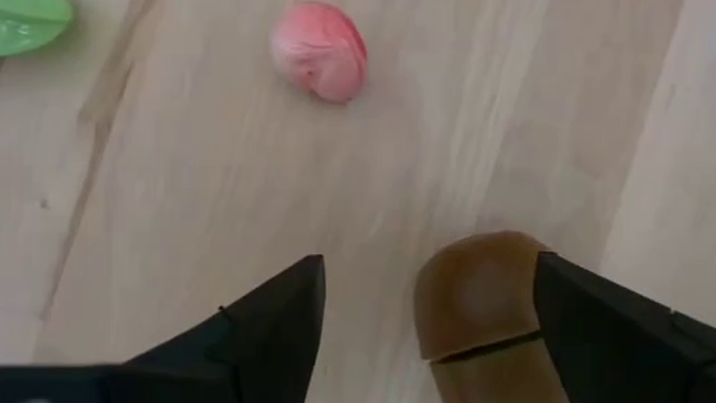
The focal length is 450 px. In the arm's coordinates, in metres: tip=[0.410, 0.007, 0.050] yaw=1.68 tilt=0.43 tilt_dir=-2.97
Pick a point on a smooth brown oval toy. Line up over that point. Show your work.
Smooth brown oval toy: pixel (483, 346)
Spot straight below the gripper: (415, 257)
Offset right in the picture ≈ 0.017 m
Offset up in the picture ≈ -0.021 m
Picture right, in the arm's axes = (cos(yaw), sin(yaw)) = (cos(1.68), sin(1.68)) = (-0.109, 0.994)
Picture up, in the arm's axes = (-sin(yaw), cos(yaw)) = (-0.994, -0.109)
Move = offset right × picture right + offset up × picture up = 0.017 × (-0.109, 0.994) + (-0.021) × (-0.994, -0.109) = (0.019, 0.019) m
Goal = tip + move = (0.410, 0.007) + (0.019, 0.019) = (0.429, 0.026) m
Distance to move = √(0.019² + 0.019²) = 0.027 m
Lined up already (within 0.02 m)? 0.027 ≥ 0.02, so no
